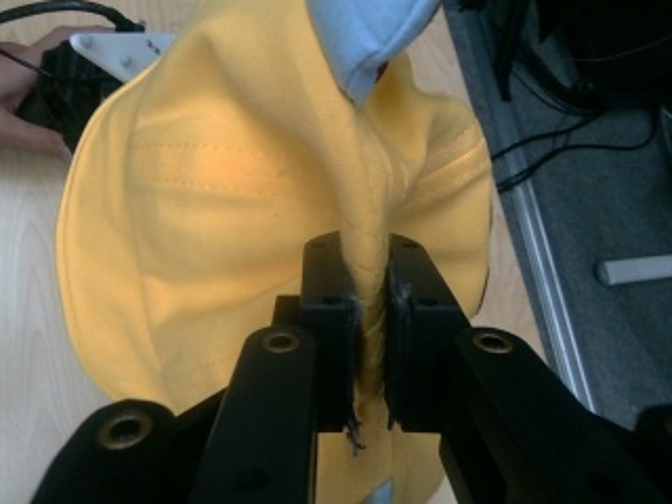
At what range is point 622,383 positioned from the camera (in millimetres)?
1331

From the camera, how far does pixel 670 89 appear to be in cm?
162.9

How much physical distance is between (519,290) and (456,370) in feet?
1.569

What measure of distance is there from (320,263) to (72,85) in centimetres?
28.6

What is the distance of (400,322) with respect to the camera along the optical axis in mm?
81

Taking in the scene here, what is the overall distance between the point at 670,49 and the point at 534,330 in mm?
1124

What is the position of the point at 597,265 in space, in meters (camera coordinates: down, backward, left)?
(0.041, -1.408, -0.786)

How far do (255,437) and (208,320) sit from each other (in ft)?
0.300

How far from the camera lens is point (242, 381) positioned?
2.47 inches

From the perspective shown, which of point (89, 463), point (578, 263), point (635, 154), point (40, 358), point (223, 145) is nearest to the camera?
point (89, 463)

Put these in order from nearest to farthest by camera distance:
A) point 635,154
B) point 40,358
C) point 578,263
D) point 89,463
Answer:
point 89,463
point 40,358
point 578,263
point 635,154

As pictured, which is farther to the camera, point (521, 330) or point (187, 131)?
point (521, 330)

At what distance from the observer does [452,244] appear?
154mm

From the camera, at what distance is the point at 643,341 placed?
1.399 metres

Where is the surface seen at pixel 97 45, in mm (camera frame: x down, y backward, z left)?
(-123, -263, 142)

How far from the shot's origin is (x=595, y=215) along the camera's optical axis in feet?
4.819

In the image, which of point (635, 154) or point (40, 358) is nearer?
point (40, 358)

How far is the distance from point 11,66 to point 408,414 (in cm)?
36.8

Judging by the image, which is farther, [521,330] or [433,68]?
[433,68]

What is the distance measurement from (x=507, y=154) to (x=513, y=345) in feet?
4.769

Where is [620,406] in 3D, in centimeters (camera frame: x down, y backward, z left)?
(43.2, -130.9, -79.5)

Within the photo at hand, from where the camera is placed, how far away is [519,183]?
1.394 meters

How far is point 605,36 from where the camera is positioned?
1.264 m
